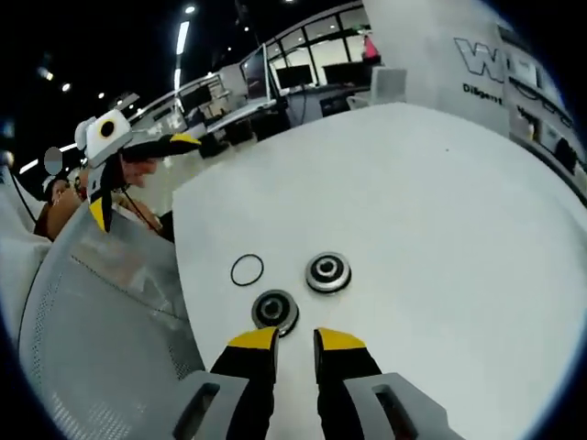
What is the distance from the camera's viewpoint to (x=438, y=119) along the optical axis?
516 millimetres

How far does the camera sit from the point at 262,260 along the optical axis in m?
0.225

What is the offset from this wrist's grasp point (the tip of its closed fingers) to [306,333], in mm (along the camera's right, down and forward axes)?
(5, 27, 29)

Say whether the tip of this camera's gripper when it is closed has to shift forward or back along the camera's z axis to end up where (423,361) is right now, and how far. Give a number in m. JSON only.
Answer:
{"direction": "back", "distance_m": 0.018}

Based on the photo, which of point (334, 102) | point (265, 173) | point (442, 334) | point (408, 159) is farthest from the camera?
point (334, 102)

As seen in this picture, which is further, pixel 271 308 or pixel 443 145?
pixel 443 145

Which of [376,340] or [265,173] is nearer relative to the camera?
[376,340]

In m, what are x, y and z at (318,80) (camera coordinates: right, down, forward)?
(0.436, -2.963, 2.867)

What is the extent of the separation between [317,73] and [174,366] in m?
4.223

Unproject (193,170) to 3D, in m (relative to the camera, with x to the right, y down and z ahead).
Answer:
(-1.756, -1.087, 2.875)

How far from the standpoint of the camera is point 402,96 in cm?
123.7

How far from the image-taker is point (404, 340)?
127 millimetres

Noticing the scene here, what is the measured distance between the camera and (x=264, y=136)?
2.478 meters

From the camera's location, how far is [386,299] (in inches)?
6.23

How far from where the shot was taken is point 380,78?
1.044 m

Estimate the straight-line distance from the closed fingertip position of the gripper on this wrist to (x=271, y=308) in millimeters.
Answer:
41

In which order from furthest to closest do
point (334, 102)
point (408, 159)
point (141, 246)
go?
point (334, 102)
point (408, 159)
point (141, 246)

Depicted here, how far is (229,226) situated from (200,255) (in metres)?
0.064

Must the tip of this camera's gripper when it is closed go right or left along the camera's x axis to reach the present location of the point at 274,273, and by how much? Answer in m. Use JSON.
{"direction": "left", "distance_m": 0.028}

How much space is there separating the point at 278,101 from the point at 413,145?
539 mm

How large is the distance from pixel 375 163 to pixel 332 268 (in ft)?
0.837

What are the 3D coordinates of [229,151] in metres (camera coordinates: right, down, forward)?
(-1.166, -1.433, 3.049)

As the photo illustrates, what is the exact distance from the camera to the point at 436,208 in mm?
218

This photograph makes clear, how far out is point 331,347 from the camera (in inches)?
3.17

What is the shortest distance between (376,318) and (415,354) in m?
0.051

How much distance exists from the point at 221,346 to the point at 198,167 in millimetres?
3446
